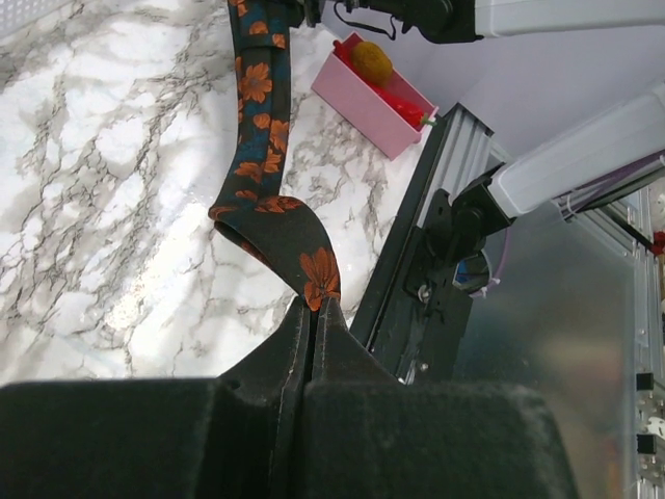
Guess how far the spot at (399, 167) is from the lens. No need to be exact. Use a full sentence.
The estimated depth of the spot at (399, 167) from the camera is 64 cm.
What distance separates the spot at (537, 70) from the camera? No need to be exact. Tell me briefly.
The spot at (537, 70) is at a depth of 65 cm.
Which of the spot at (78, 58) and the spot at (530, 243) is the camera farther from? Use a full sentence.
Comparing the spot at (530, 243) and the spot at (78, 58), the more distant object is the spot at (530, 243).
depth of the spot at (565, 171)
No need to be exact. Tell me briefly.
The depth of the spot at (565, 171) is 41 cm.
